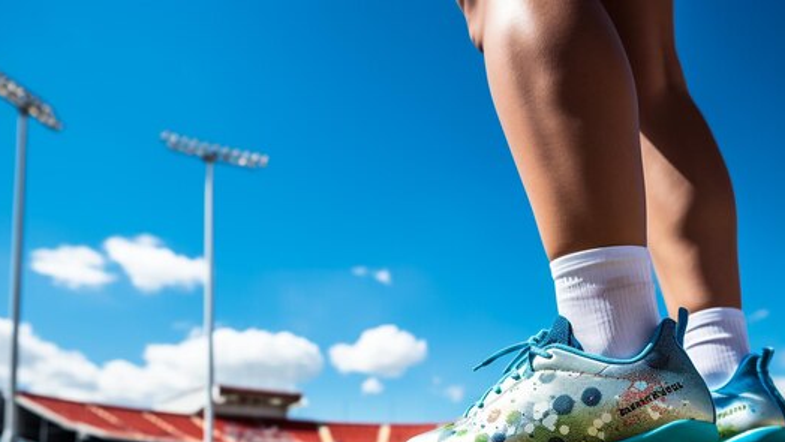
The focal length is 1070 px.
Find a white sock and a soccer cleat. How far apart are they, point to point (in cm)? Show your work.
White sock: pixel (607, 298), depth ≈ 91.3 cm
Soccer cleat: pixel (574, 415), depth ≈ 89.8 cm
Offset in the image plane ≈ 10.3 cm
Depth offset = 91.3 - 89.8 = 1.5 cm
Straight-line distance = √(offset in the image plane² + depth offset²) = √(10.3² + 1.5²) = 10.4 cm
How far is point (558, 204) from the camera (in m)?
0.886
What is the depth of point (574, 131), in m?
0.869
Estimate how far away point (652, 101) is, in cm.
124.9
